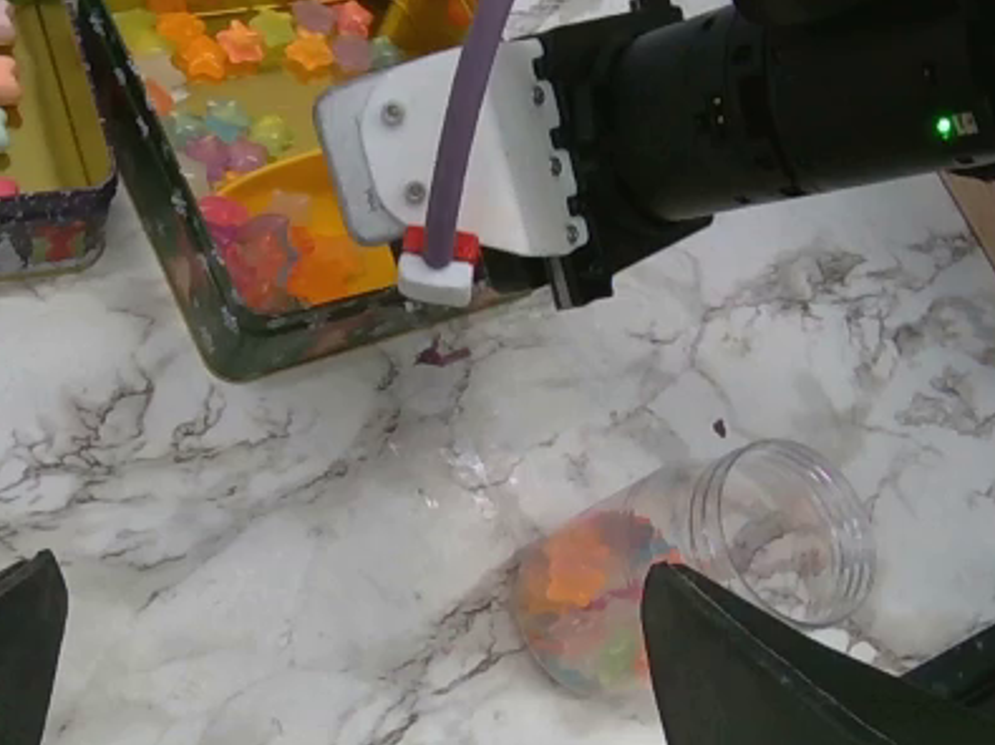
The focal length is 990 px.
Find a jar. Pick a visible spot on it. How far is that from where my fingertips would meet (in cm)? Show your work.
Where the fingertips would meet: at (351, 585), depth ~ 14.9 cm
Jar: at (721, 504), depth ~ 29.7 cm
Ahead = object depth - fingertip depth = 29.7 - 14.9 = 14.8 cm
Right of the fingertips ~ 10.5 cm
Down from the fingertips ~ -0.5 cm
Straight-line distance = sqrt(ahead**2 + right**2 + down**2) = sqrt(14.8**2 + 10.5**2 + (-0.5)**2) = 18.2 cm
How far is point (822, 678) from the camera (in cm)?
9.7
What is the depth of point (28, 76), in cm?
39.7
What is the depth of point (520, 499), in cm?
42.2
